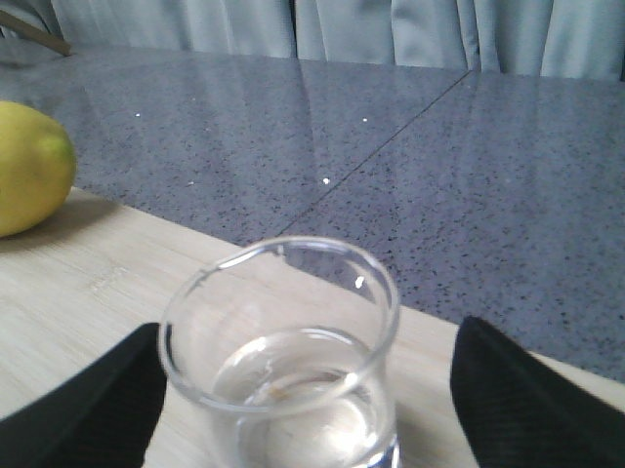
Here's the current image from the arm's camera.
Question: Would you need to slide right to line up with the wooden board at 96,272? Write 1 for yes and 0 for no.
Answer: 0

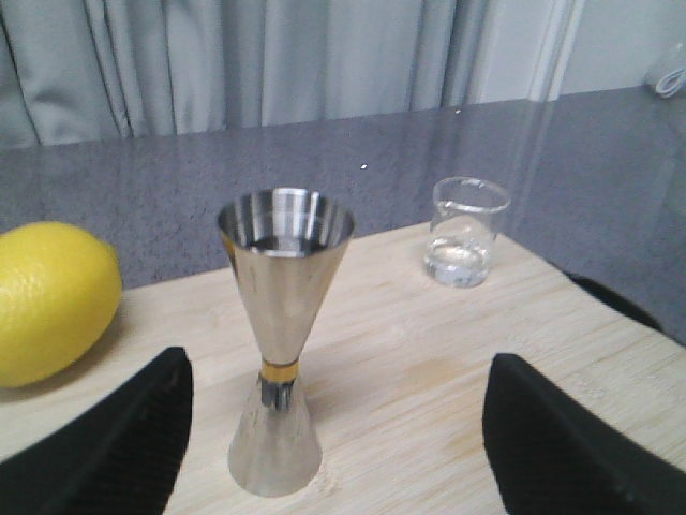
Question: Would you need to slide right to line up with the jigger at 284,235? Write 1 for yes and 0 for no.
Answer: 0

